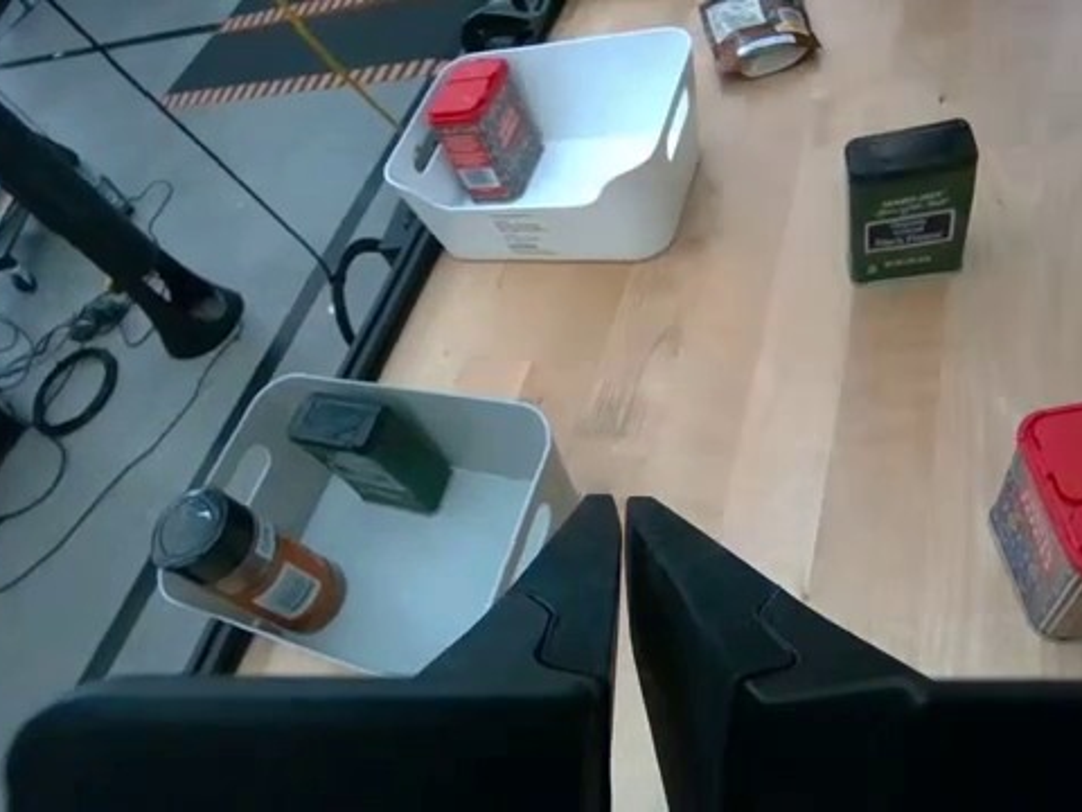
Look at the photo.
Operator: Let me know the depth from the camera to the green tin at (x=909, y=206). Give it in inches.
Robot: 14.5 in
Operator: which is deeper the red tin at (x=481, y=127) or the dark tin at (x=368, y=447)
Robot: the red tin
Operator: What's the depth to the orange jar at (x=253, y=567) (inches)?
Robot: 14.1 in
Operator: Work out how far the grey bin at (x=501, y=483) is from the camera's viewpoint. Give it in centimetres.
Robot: 42.6 cm
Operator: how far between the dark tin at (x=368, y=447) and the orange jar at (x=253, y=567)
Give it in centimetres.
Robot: 8.0 cm
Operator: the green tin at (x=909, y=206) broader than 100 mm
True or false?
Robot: false
